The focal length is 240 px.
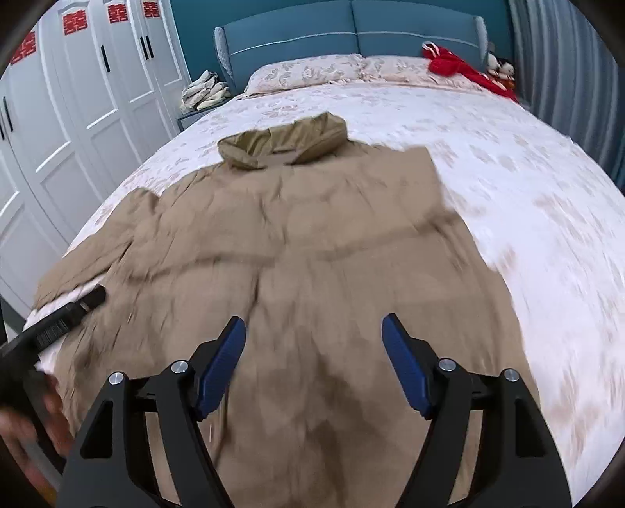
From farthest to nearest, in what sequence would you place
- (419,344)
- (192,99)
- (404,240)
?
(192,99) > (404,240) > (419,344)

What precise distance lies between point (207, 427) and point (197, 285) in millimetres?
122

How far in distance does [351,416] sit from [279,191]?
0.25m

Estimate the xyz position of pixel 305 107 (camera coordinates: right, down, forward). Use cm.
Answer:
(-2.3, -47.7, 68.5)

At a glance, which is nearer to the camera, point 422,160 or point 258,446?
point 258,446

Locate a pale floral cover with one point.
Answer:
(527,187)

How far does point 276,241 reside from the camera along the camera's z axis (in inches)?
8.78

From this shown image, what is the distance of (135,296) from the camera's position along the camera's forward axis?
0.20 meters

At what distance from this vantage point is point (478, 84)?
0.82m

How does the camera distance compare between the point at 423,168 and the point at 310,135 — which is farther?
the point at 310,135

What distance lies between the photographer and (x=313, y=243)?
21.4 centimetres

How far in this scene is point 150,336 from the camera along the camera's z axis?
15.8cm

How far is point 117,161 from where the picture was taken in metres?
0.98

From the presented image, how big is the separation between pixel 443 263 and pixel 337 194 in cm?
14.0

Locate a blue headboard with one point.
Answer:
(351,31)

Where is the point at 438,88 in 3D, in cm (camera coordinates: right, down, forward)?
(61.8, -80.4, 84.9)

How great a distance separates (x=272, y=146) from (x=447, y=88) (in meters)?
1.08

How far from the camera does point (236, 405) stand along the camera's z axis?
0.381 feet

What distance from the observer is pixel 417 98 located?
2.234ft
